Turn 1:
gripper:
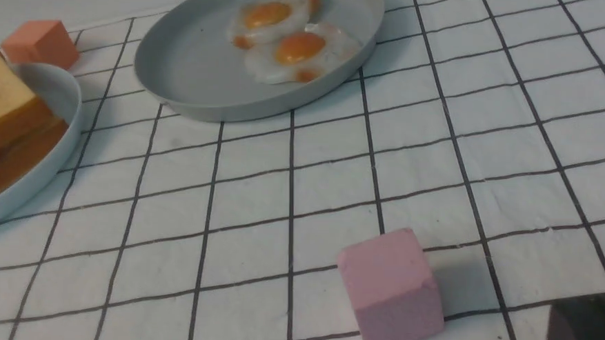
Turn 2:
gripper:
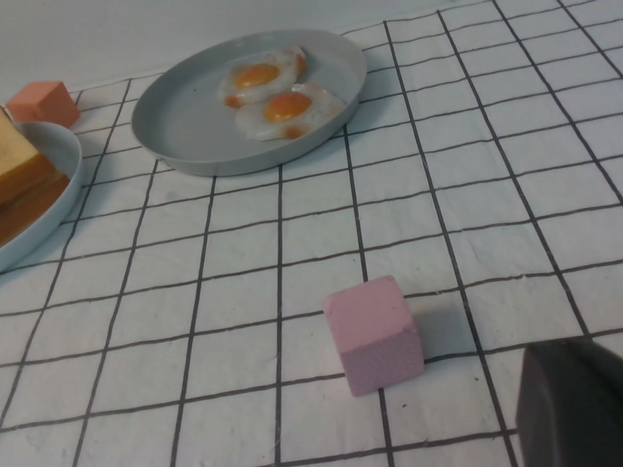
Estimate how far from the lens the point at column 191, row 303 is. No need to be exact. 33 centimeters
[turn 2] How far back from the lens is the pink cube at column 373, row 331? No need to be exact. 25 centimeters
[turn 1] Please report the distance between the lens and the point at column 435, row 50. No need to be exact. 42 centimeters
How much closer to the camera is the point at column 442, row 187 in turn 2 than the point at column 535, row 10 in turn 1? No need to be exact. 7 centimeters
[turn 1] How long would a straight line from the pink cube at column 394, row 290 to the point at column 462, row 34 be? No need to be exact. 25 centimeters
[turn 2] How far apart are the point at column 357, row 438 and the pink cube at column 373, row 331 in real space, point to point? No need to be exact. 5 centimeters
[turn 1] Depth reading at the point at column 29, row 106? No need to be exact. 41 centimeters
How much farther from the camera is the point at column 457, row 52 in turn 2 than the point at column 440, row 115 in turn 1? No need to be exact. 10 centimeters
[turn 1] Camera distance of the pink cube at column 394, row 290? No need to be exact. 24 centimeters
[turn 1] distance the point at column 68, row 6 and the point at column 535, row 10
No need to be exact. 40 centimeters
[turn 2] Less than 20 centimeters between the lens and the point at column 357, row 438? nope
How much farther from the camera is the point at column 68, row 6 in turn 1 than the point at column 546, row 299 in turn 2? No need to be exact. 31 centimeters
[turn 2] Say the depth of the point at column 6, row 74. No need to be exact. 58 centimeters
